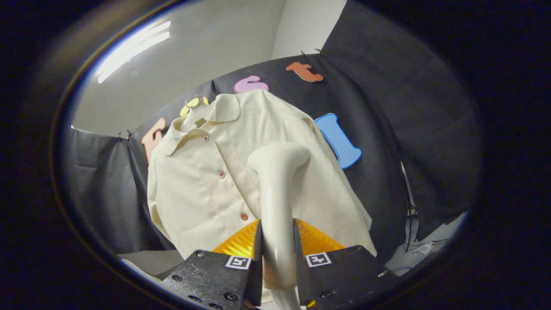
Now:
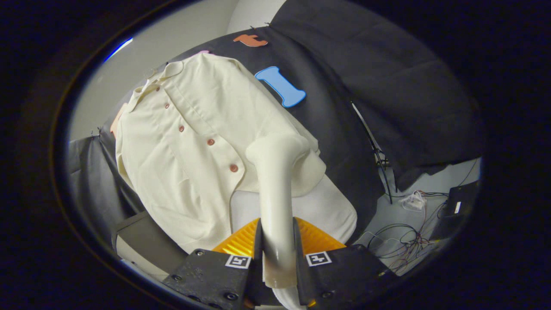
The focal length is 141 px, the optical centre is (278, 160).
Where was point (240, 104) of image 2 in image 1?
[322, 198]
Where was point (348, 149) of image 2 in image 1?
[389, 210]
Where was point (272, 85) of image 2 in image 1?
[329, 140]
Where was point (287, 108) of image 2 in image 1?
[342, 167]
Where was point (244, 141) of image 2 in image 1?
hidden
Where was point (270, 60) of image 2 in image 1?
[326, 102]
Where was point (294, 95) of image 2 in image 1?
[350, 154]
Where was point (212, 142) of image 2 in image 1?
hidden
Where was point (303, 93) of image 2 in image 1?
[359, 151]
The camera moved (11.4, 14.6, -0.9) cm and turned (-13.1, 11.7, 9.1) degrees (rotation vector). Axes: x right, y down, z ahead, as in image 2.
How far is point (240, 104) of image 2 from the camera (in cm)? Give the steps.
Match in image 1: (322, 198)
Lens distortion: too large to triangulate
Depth by eye ≈ 26.5 cm
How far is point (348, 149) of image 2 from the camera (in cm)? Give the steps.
Match in image 1: (389, 210)
Lens distortion: too large to triangulate
Depth by eye ≈ 67.9 cm
